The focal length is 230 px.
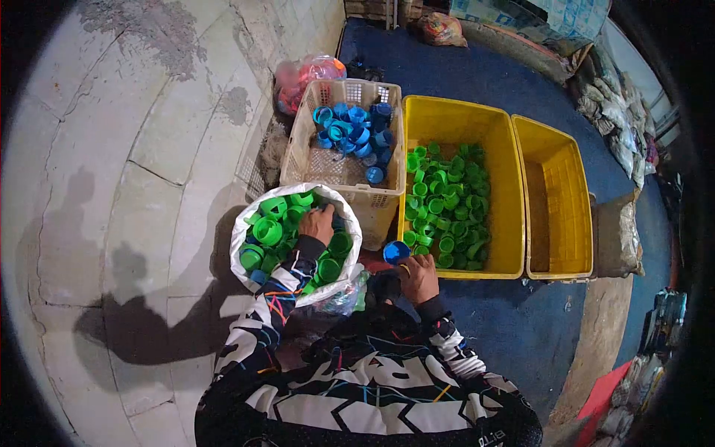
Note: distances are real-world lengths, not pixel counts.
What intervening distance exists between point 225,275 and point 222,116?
0.53 meters

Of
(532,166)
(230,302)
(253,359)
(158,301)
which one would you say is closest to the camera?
(253,359)

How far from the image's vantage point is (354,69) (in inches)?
54.91

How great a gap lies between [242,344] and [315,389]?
14.7 cm

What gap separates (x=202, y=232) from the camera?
56.5 cm

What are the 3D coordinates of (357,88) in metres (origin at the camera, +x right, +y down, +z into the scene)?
(0.030, -0.533, 0.783)

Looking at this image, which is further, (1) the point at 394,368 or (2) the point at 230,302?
(2) the point at 230,302

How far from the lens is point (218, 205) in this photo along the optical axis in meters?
0.64

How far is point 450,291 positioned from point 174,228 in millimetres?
1408

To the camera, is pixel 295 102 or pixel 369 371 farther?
pixel 295 102

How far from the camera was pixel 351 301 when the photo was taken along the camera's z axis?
0.93 m

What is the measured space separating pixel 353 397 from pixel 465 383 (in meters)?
0.24

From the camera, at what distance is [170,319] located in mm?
417

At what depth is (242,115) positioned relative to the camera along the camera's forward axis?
2.175 feet

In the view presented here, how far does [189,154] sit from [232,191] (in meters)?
0.25

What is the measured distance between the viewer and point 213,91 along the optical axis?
19.41 inches

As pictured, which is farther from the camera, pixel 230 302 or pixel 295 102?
pixel 295 102

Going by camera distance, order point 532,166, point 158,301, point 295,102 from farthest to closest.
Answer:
1. point 532,166
2. point 295,102
3. point 158,301

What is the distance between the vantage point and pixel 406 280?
45.6 cm

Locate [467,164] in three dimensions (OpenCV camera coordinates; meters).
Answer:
(0.501, -0.259, 0.862)

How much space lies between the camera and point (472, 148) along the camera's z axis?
0.92 metres

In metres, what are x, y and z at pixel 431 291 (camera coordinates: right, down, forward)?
(0.163, 0.133, 0.425)

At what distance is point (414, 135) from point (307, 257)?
2.597ft
